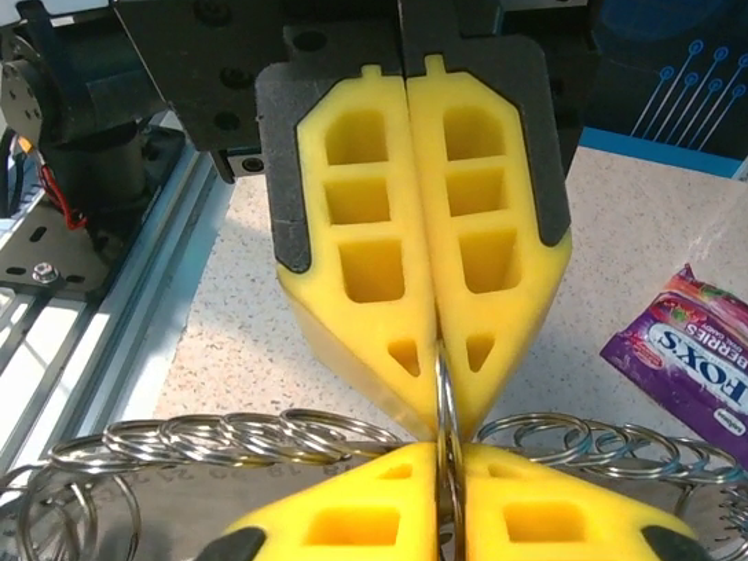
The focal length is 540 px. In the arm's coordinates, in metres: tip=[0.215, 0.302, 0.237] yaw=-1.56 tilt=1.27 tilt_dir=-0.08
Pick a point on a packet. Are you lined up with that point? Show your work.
Packet: pixel (701, 351)
Spot straight below the gripper: (450, 470)
Error right in the picture ≈ 0.270 m
Error up in the picture ≈ 0.224 m
Picture right, in the arm's axes = (cos(yaw), sin(yaw)) = (cos(-1.56), sin(-1.56)) = (0.011, -1.000)
Picture up, in the arm's axes = (-sin(yaw), cos(yaw)) = (1.000, 0.011)
Move = error right × picture right + error up × picture up = 0.270 × (0.011, -1.000) + 0.224 × (1.000, 0.011) = (0.227, -0.268) m
Target = tip + move = (0.215, 0.302) + (0.227, -0.268) = (0.442, 0.034) m
Distance to move = √(0.227² + (-0.268)²) = 0.351 m
Lined up (within 0.02 m)? 0.351 ≥ 0.02, so no
